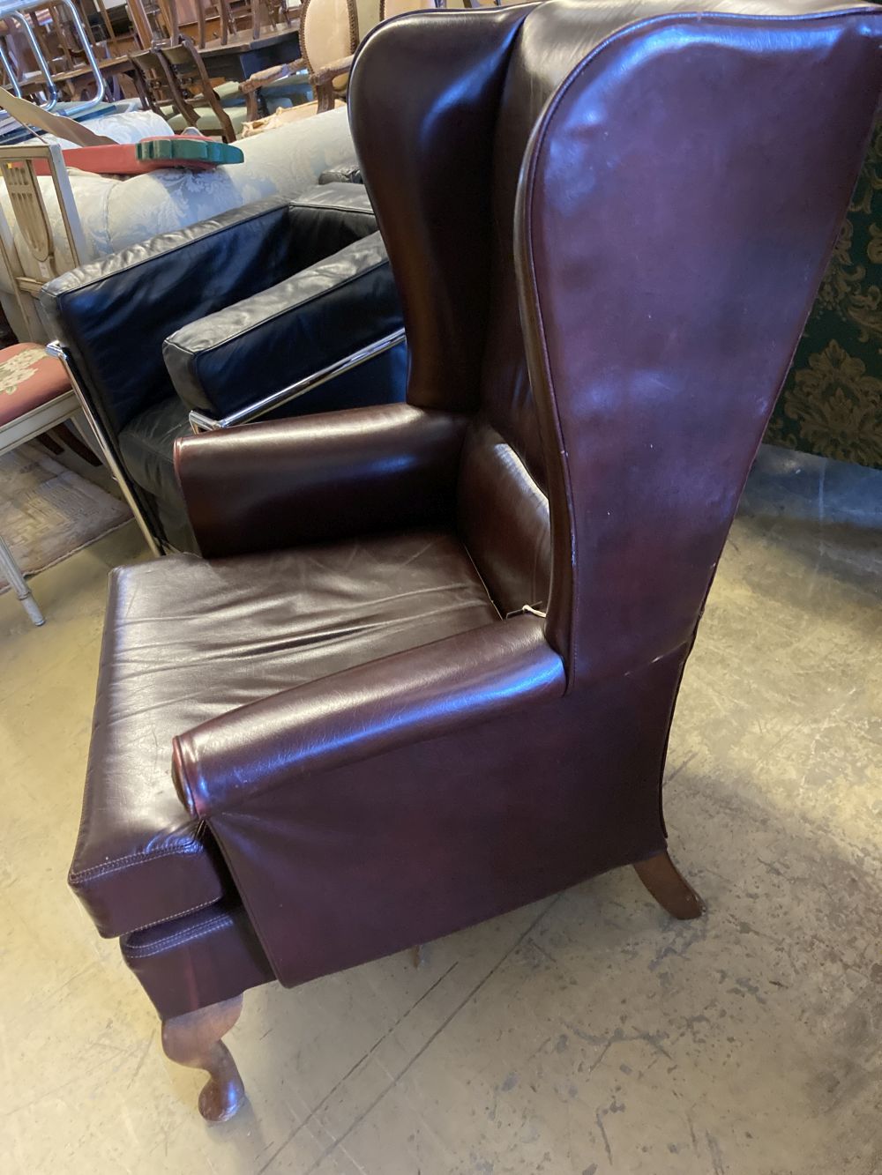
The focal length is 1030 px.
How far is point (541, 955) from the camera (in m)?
1.524
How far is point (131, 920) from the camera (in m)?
1.252
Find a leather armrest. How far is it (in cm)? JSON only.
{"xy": [367, 715], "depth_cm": 115.3}
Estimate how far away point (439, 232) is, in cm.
146.9
